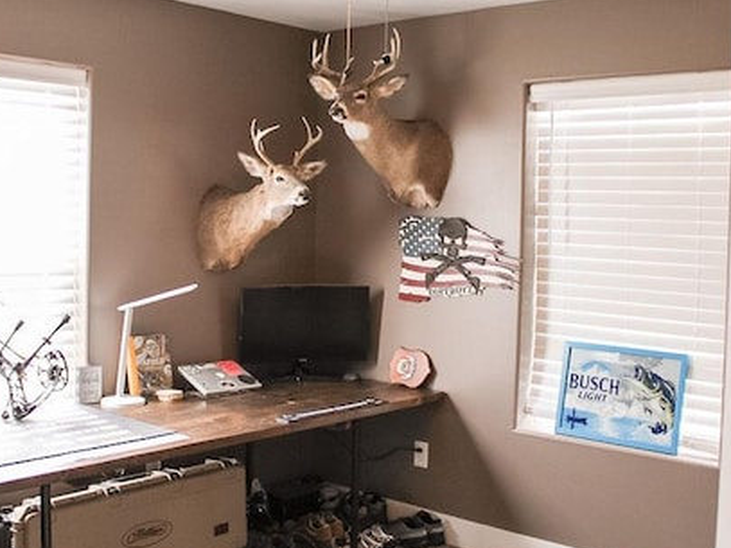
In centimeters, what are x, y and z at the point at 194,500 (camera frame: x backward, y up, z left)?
(-378, -91, 69)

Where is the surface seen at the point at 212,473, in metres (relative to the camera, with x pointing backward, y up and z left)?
(-3.86, -0.82, 0.63)

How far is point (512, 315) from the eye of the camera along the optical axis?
14.0 ft

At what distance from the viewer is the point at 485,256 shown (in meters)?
4.32

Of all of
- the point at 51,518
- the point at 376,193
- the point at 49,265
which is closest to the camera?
the point at 51,518

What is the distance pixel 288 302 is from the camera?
4584mm

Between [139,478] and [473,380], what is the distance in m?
1.60

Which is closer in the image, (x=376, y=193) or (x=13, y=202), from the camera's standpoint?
(x=13, y=202)

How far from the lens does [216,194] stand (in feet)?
14.5

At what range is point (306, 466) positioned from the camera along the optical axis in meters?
5.01

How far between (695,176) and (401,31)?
62.5 inches

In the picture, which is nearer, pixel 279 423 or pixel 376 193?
pixel 279 423

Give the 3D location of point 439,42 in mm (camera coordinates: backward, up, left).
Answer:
(-4423, 1098, -348)

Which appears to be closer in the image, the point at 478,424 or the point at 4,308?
the point at 4,308

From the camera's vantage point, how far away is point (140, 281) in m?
4.15

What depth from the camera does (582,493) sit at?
162 inches

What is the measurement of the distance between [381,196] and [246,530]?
1728 mm

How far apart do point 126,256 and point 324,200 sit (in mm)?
1258

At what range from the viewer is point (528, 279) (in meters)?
4.26

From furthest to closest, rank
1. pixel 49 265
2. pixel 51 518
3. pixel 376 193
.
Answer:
pixel 376 193
pixel 49 265
pixel 51 518

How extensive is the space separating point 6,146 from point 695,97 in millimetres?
2763

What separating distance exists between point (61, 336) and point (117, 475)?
0.62 m

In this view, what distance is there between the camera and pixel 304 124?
16.2 feet
